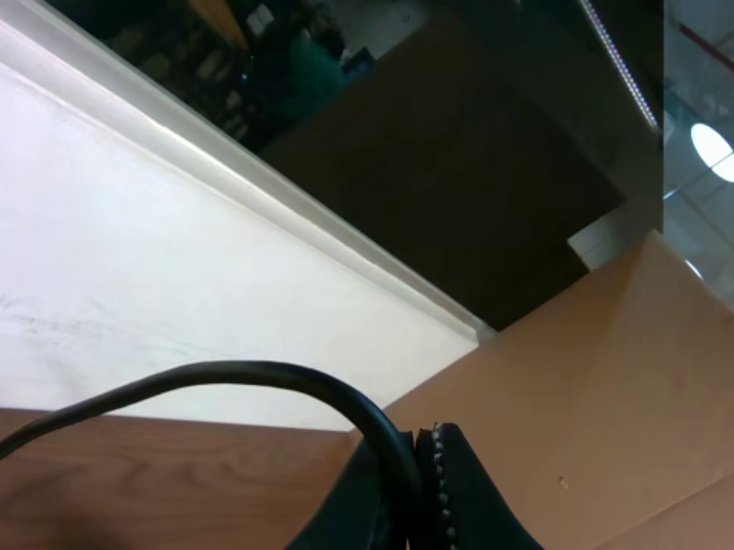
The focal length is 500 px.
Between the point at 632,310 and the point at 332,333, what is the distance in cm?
56.0

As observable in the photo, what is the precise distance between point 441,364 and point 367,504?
0.979 metres

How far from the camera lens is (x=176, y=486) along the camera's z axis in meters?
0.668

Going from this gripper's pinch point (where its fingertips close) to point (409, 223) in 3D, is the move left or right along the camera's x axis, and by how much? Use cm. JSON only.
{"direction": "right", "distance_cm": 5.2}

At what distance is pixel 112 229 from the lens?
424 millimetres

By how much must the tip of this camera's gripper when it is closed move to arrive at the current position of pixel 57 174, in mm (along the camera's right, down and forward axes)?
(-223, -104, 272)

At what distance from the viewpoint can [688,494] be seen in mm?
759

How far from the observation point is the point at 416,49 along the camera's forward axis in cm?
47.6

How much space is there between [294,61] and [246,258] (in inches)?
7.70

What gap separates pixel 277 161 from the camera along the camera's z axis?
518 millimetres

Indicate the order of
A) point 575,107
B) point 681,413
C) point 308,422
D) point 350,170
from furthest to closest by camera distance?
point 308,422 > point 681,413 > point 575,107 > point 350,170

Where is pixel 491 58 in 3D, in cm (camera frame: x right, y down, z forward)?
(13.4, -23.2, 52.0)

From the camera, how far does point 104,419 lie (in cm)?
64.5

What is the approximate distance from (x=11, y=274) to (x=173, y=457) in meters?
0.367

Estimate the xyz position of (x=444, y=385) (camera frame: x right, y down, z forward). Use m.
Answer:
(0.163, 0.231, 1.025)

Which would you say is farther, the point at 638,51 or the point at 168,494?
the point at 168,494

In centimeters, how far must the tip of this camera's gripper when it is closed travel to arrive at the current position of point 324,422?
94.9

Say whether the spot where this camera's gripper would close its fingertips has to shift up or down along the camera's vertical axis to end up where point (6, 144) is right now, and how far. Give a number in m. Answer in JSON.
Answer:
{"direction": "up", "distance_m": 0.117}

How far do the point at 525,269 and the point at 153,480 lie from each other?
71.3 cm

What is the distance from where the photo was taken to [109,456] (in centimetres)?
61.9

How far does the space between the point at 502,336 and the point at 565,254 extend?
8.34 inches

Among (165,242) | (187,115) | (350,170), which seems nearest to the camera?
(187,115)

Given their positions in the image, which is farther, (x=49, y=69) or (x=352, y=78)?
(x=352, y=78)

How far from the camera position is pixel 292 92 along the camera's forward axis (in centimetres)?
46.2

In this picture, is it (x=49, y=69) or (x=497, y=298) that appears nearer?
(x=49, y=69)

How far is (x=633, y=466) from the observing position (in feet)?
2.649

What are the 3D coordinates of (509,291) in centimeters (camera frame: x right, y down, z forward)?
(29.6, 3.3, 100.4)
